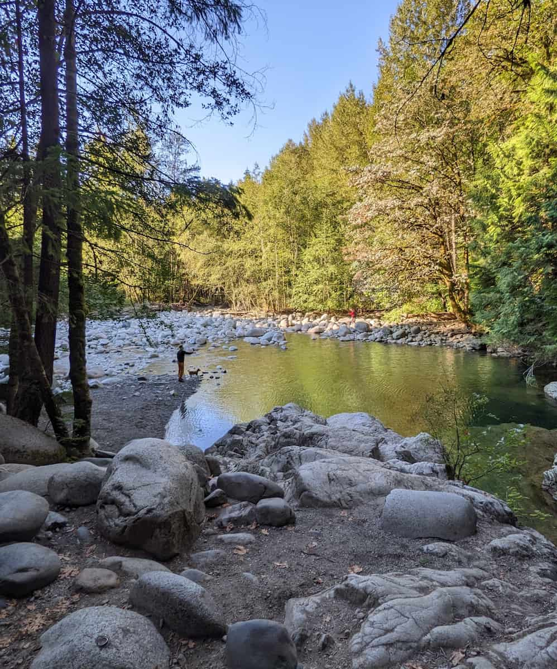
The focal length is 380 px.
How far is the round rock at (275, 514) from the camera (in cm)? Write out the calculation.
Edge pixels: (254, 513), (295, 513)
Physical size ≈ 33.7 cm
Apparent size = 295 − 254 = 41 px
Depth = focal length × physical size / apparent size = 380 × 33.7 / 41 = 312.3 cm
